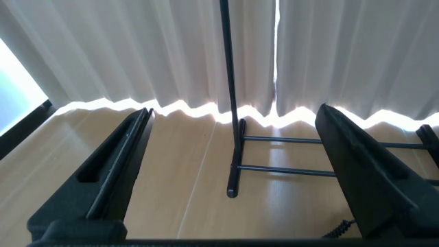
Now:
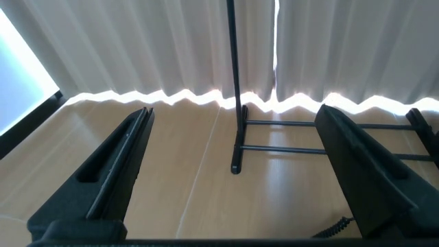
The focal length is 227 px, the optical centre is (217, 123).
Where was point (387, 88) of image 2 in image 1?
[395, 103]
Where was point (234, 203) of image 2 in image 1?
[230, 231]
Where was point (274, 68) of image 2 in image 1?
[275, 80]
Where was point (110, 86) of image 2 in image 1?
[102, 93]
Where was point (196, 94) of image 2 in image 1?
[191, 106]
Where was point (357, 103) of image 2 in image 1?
[364, 118]
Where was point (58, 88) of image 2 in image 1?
[47, 98]
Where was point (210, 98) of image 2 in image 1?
[206, 111]
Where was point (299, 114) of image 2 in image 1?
[301, 130]
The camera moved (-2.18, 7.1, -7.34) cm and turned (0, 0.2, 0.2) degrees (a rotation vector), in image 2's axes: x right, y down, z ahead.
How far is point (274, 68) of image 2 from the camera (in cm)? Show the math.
Same point in image 1: (275, 80)
Lens distortion: small
Corrected for the turn = (275, 80) rotated by (0, -0.2, -0.2) degrees = (274, 80)
Shift in y = 80 − 68 = 12 px
Pixels from centre = 80 − 123 = -43 px
Depth = (focal length × move down − pixels from centre × move ahead) ÷ shift = (227 × 7.1 − (-43) × (-7.34)) ÷ 12 = (1611.7 − 315.62) ÷ 12 = 1296.08 ÷ 12 = 108.0 cm
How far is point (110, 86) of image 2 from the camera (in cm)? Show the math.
Same point in image 1: (102, 93)
Lens distortion: small
Corrected for the turn = (102, 93) rotated by (0, -0.2, -0.2) degrees = (101, 93)
Shift in x = 101 − 110 = -9 px, too small to triangulate
Depth ≈ 142.5 cm
